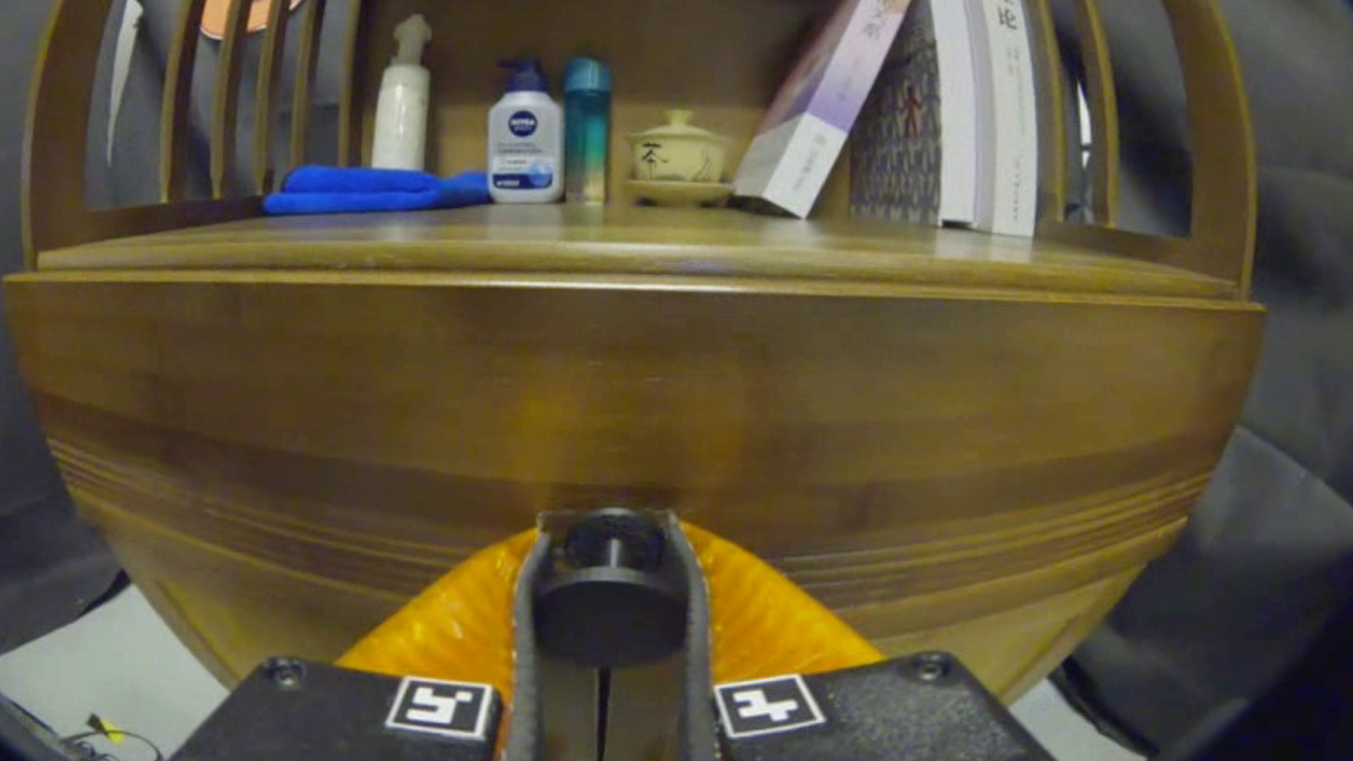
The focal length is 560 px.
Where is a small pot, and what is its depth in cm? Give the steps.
Position in the image: (676, 150)
Edge pixels: (629, 145), (728, 145)
Apparent size = 728 - 629 = 99 px
True size ≈ 7.4 cm
Distance = focal length · true size / apparent size = 560 · 7.4 / 99 = 41.9 cm
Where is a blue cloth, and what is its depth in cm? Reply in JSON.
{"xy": [367, 188], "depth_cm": 33.9}
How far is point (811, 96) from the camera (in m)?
0.29
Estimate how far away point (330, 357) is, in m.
0.13
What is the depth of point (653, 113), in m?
0.46
